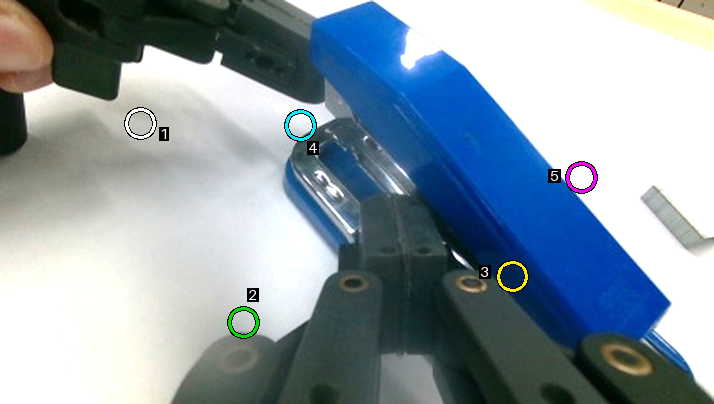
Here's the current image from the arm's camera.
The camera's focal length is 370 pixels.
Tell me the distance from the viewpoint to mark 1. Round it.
About 6 inches.
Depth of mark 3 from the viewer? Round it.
About 3 inches.
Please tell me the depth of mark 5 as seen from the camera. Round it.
About 6 inches.
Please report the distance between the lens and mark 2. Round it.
About 4 inches.
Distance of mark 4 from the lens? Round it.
About 6 inches.
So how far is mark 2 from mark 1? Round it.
About 4 inches.
